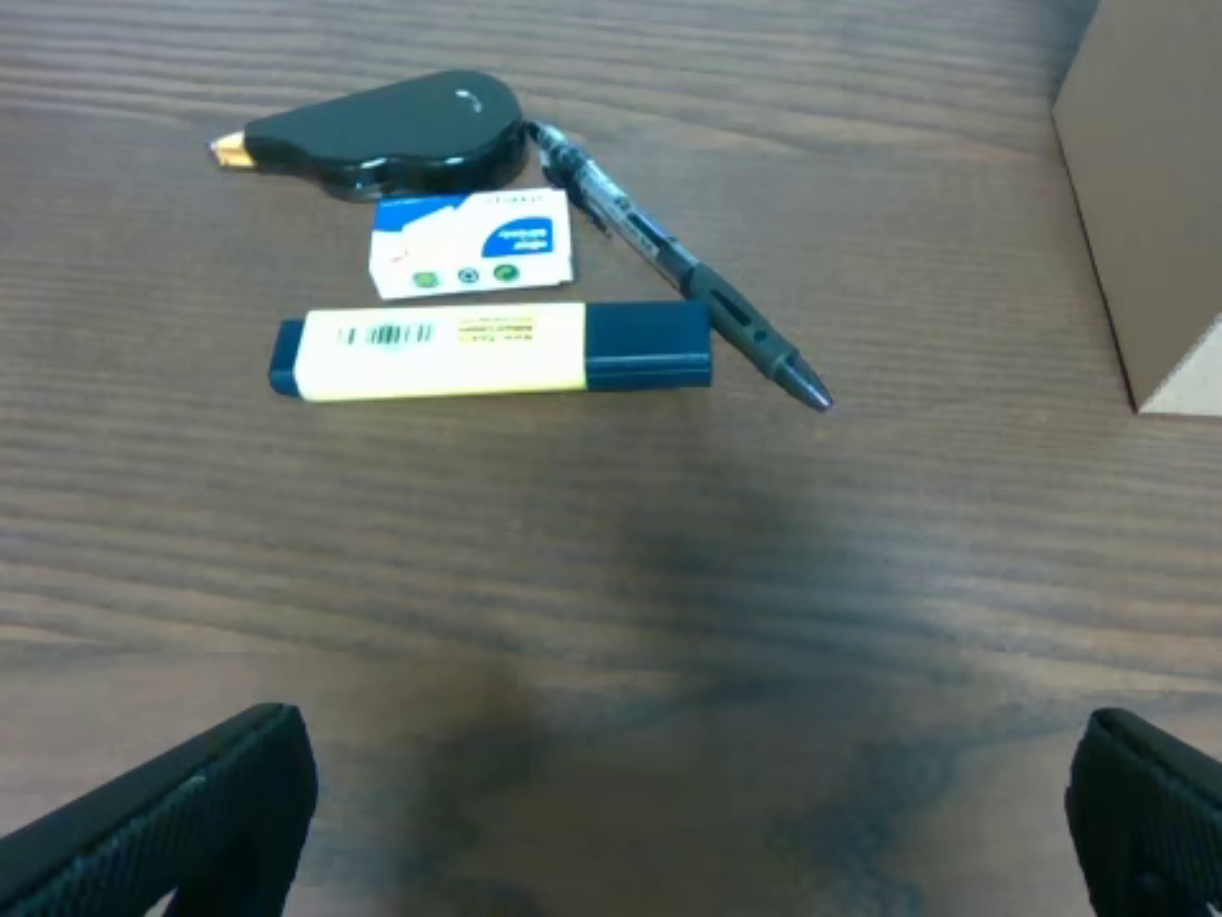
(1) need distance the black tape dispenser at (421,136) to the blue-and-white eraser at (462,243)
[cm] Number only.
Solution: 4.7
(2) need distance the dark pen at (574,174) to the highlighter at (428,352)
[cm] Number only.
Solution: 8.3
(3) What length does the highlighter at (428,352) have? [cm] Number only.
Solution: 11.4
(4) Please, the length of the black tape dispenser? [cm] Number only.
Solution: 10.1
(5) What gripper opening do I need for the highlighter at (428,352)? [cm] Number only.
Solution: 2.4
